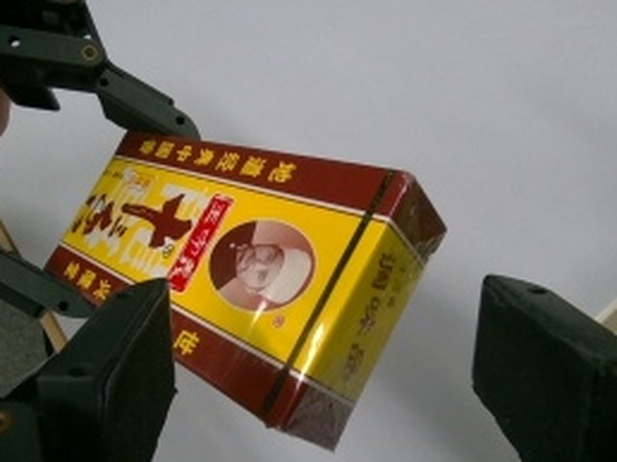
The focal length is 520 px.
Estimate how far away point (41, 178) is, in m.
0.403
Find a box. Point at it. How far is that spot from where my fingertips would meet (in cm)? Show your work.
Where the fingertips would meet: at (322, 315), depth ≈ 11.2 cm
Box: at (288, 240), depth ≈ 12.1 cm
Forward = object depth − fingertip depth = 12.1 − 11.2 = 0.9 cm
Right of the fingertips ≈ -0.7 cm
Down from the fingertips ≈ -1.7 cm
Straight-line distance = √(forward² + right² + down²) = √(0.9² + (-0.7)² + (-1.7)²) = 2.0 cm
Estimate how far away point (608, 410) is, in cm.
6.8
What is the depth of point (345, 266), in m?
0.111
